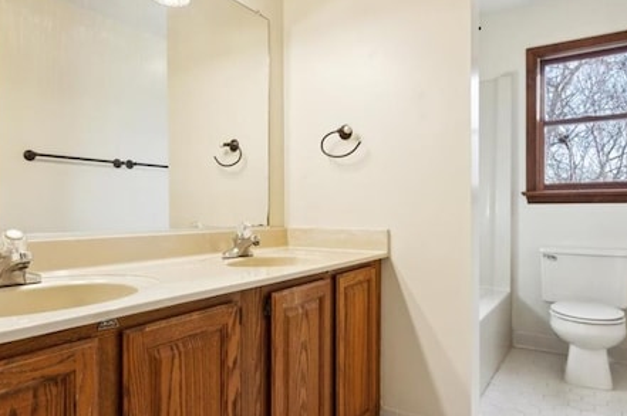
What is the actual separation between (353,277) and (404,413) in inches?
27.7

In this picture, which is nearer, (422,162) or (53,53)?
(53,53)

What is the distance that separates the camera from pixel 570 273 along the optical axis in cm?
270

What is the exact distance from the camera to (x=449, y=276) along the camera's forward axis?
172 centimetres

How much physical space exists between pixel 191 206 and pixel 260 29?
3.21 feet

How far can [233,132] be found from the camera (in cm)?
197

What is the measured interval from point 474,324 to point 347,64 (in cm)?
130

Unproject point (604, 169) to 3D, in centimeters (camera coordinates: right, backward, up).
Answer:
(197, -283, 26)

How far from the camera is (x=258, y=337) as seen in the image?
1159 mm

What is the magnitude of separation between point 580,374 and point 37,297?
8.76 feet

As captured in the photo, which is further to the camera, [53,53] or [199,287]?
[53,53]

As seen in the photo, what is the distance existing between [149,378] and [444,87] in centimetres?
152

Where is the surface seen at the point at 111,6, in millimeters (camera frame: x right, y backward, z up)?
(-701, -1442, 698)

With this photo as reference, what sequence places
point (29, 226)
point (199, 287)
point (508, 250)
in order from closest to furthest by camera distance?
point (199, 287)
point (29, 226)
point (508, 250)

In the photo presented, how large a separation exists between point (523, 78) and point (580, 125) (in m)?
0.51

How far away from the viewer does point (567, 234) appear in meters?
2.84

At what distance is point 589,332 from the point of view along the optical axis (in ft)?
7.42

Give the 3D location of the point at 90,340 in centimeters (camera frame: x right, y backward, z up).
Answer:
(-42, -76, -25)

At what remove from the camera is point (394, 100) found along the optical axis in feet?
6.10

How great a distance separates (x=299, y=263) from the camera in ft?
5.33

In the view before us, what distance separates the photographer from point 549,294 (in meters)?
2.76

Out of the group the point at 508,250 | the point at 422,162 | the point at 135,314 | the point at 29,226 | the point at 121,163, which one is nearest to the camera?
the point at 135,314

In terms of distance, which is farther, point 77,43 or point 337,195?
point 337,195
